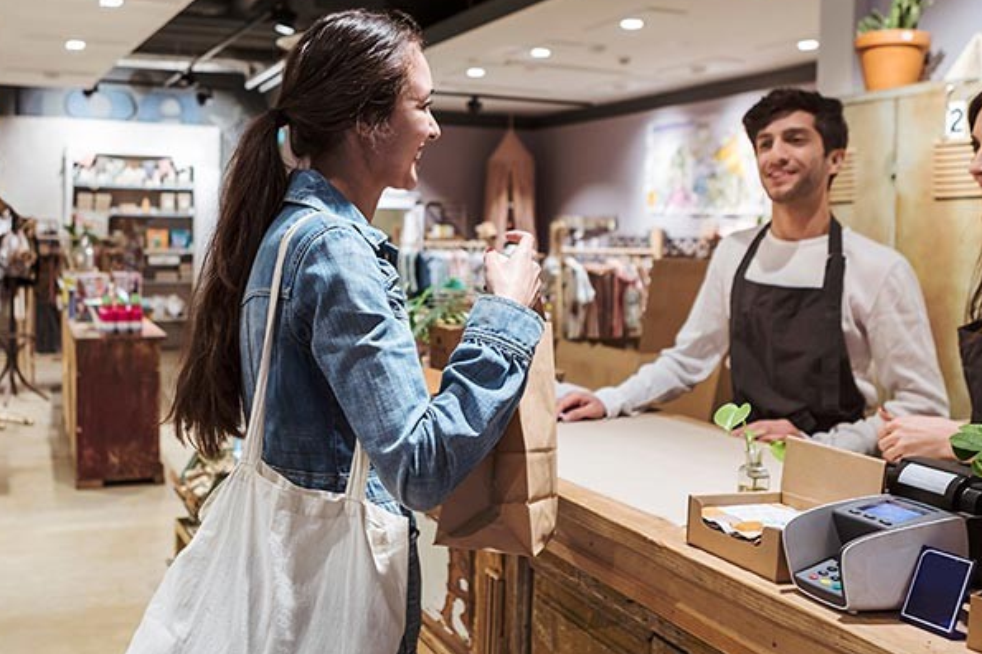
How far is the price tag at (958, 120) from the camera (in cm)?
337.5
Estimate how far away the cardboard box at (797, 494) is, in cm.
156.8
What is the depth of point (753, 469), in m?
1.711
